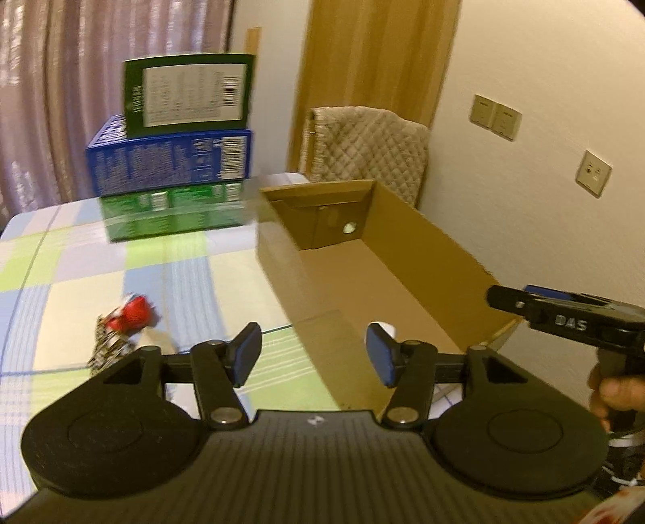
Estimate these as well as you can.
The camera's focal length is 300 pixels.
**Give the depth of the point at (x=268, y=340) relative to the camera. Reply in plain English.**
It's 37.8 cm away.

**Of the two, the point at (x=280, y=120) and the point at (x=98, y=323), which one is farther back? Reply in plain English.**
The point at (x=280, y=120), it's more distant.

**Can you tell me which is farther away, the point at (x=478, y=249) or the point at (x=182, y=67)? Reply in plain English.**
Looks like the point at (x=478, y=249).

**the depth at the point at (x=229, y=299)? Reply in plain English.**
Close to 42.2 cm.

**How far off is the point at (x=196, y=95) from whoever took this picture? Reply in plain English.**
38.0 cm, roughly.

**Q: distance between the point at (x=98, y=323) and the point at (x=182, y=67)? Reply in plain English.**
Somewhere around 37.6 cm.

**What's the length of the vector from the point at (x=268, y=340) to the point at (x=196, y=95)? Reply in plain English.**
My estimate is 37.0 cm.

